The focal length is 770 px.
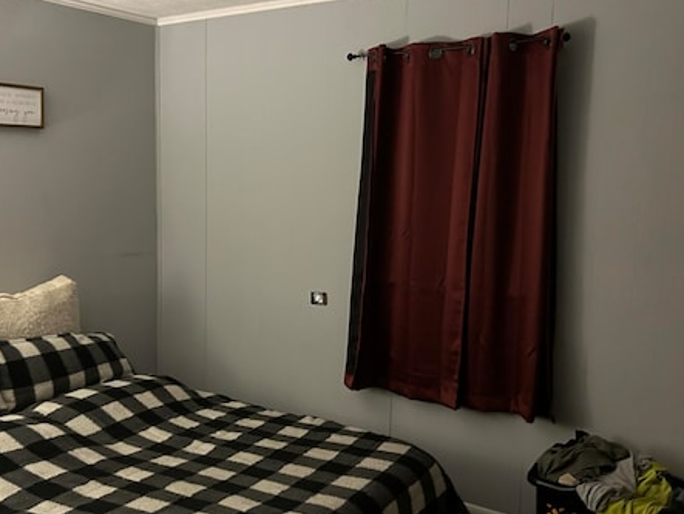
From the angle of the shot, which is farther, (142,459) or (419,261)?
(419,261)

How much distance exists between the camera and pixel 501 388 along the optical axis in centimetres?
317

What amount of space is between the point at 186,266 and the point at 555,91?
2.11 m

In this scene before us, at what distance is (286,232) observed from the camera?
148 inches

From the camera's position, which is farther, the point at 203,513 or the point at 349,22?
the point at 349,22

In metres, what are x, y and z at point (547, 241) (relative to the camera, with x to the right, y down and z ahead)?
(0.79, -0.06, 3.02)

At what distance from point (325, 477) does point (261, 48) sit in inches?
85.0

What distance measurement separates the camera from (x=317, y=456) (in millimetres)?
2762

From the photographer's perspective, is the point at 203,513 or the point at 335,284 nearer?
the point at 203,513

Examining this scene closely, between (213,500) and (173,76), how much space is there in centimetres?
249

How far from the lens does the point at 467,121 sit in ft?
10.3

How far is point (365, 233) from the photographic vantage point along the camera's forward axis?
134 inches

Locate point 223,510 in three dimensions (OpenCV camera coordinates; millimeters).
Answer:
(-362, 771, 2286)

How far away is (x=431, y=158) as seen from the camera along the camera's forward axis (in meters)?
3.27

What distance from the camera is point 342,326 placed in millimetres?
3630

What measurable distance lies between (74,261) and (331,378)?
1.40m

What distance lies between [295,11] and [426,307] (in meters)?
1.53

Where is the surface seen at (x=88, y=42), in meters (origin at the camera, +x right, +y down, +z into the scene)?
(-1.25, -1.06, 3.74)

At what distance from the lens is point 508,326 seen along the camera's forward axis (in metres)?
3.13

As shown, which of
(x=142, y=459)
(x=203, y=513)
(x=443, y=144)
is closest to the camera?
(x=203, y=513)

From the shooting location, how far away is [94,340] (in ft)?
10.8

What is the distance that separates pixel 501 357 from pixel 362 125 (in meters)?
1.19

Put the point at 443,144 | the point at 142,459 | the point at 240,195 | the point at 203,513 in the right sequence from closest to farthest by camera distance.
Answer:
the point at 203,513 < the point at 142,459 < the point at 443,144 < the point at 240,195
